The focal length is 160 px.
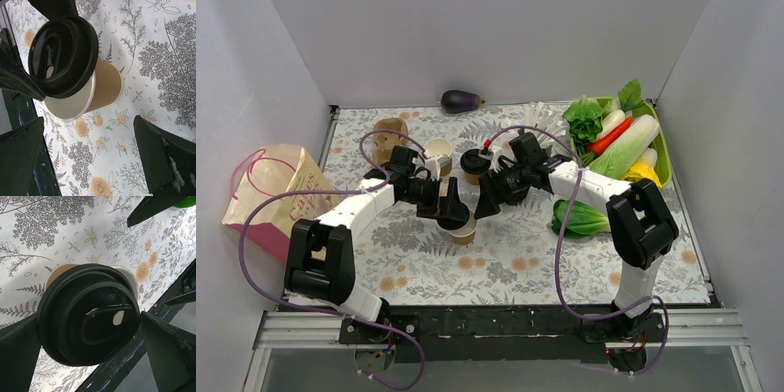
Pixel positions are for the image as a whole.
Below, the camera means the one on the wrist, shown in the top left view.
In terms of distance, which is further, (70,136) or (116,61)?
(70,136)

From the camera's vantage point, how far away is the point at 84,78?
149 mm

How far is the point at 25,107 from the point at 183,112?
13.67 inches

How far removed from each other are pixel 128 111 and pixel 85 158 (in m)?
0.12

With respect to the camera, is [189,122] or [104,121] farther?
[104,121]

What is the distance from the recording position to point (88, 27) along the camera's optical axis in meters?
0.15

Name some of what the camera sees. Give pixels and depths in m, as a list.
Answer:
- lid [64, 55]: 0.150 m
- cup [106, 84]: 0.185 m

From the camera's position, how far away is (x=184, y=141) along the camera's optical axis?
0.296 feet

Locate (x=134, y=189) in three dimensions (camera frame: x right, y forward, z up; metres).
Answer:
(0.053, 0.232, -0.132)

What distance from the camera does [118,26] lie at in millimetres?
240

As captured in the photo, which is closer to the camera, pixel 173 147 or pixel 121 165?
pixel 173 147

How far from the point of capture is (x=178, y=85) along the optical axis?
0.20 m

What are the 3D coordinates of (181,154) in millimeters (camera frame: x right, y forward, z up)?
(37, 73, -26)

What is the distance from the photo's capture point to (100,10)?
0.26 meters

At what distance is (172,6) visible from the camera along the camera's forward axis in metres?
0.20

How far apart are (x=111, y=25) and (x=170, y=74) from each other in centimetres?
11.5

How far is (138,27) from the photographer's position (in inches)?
8.78

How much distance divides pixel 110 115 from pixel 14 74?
0.16 meters
